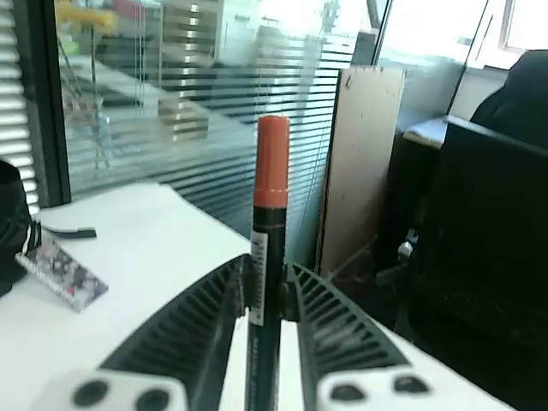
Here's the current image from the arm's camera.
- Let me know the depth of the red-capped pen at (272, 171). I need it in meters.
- About 0.127m.
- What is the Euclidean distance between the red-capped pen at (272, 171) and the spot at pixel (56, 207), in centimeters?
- Estimated: 60.1cm.
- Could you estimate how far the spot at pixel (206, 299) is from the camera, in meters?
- Maybe 0.106m.
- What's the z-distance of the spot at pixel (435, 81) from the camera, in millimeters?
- The depth is 1454mm.
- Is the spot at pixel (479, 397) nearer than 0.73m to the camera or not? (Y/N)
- Y
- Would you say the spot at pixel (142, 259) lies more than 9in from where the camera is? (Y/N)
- Y
